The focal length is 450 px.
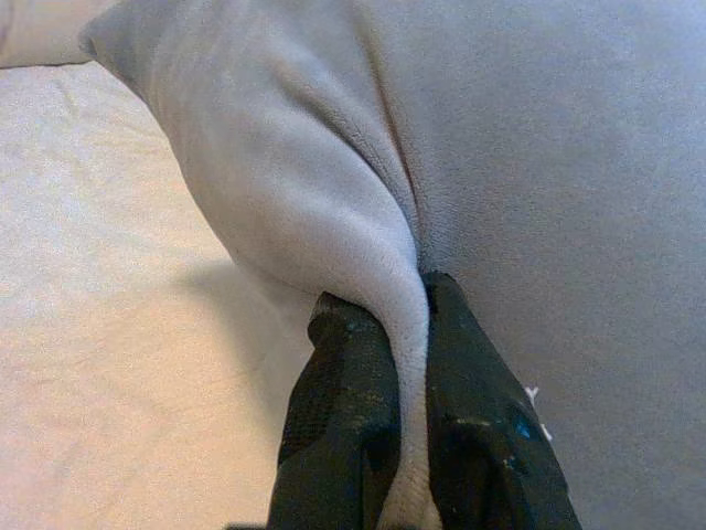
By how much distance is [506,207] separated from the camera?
0.320 ft

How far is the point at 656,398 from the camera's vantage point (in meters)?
0.090

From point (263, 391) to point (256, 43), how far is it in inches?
9.92

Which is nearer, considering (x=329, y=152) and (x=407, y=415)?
(x=407, y=415)

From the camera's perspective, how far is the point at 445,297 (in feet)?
0.254

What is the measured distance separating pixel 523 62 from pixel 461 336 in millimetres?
66

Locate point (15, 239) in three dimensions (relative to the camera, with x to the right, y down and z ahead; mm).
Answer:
(-337, -30, 442)

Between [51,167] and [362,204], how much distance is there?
0.605 meters

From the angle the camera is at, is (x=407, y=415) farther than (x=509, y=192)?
No

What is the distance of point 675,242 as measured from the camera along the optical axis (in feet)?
0.300

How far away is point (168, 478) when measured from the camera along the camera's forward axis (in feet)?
0.896

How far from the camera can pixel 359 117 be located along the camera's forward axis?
3.84 inches

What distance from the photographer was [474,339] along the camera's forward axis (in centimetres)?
6.8

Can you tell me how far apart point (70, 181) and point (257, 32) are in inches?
20.19

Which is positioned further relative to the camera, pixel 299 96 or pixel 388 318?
pixel 299 96

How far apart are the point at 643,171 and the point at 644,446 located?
56 millimetres

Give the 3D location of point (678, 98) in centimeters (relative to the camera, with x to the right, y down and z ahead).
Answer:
(7.1, -3.7, 9.7)

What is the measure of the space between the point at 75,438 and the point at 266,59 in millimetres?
290

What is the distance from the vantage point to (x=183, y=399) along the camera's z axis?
31.3 centimetres

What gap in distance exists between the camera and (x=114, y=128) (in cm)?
62.3

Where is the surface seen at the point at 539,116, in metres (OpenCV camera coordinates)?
(0.040, -0.033, 0.097)
